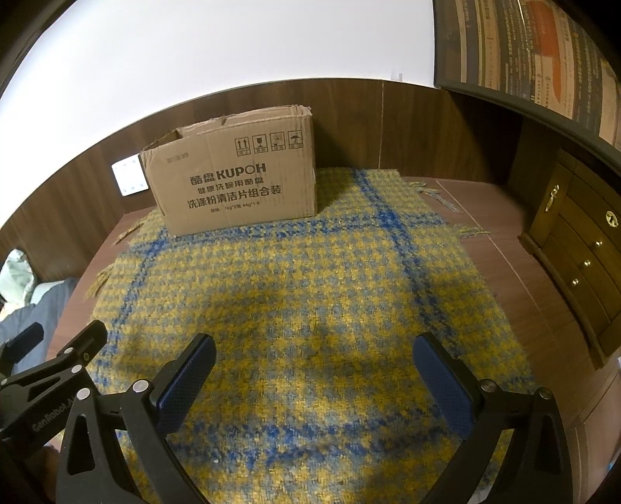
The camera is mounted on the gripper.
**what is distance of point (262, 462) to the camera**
around 13.0 cm

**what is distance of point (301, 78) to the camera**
around 35.7 cm

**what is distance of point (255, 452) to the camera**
around 13.6 cm

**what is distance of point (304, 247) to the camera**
around 29.7 cm

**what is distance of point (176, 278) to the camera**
around 27.2 cm

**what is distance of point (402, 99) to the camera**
around 35.6 cm

